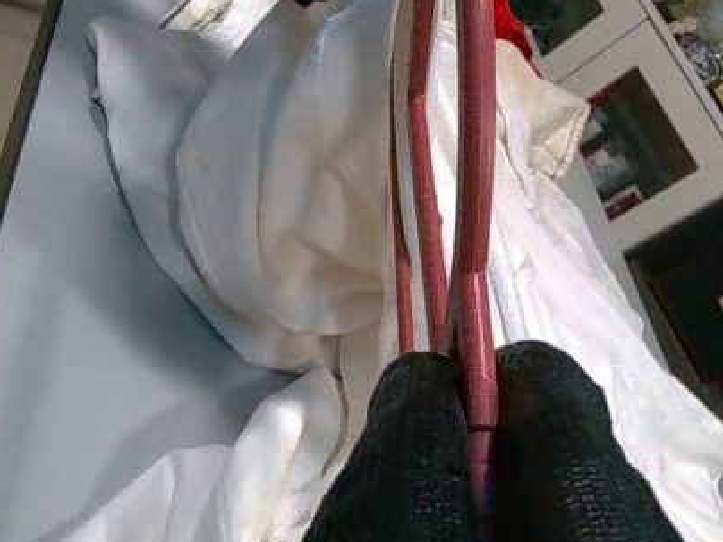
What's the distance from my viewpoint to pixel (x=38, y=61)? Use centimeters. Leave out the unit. 28.9
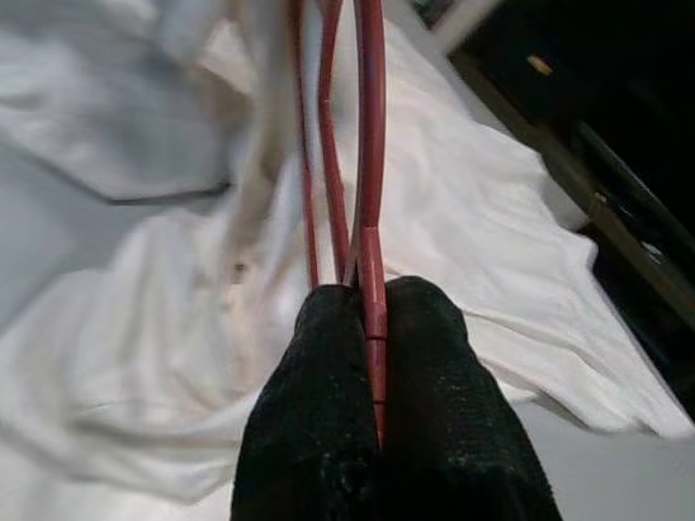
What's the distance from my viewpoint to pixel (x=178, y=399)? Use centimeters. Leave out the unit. 21.7
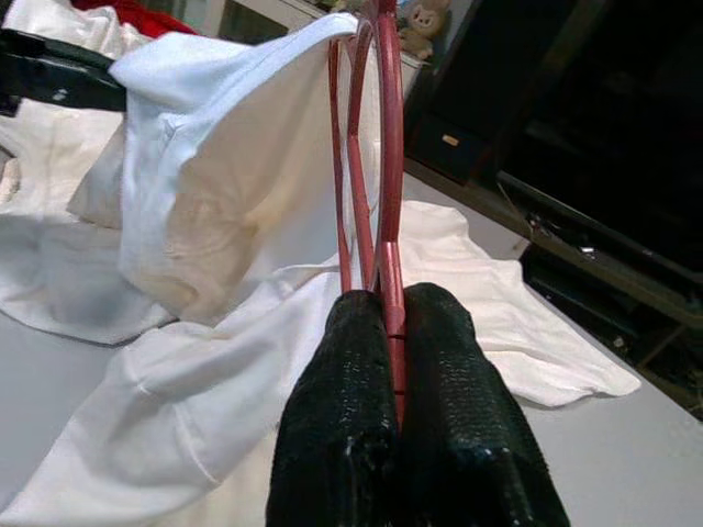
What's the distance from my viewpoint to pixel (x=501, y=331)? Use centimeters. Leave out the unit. 53.1
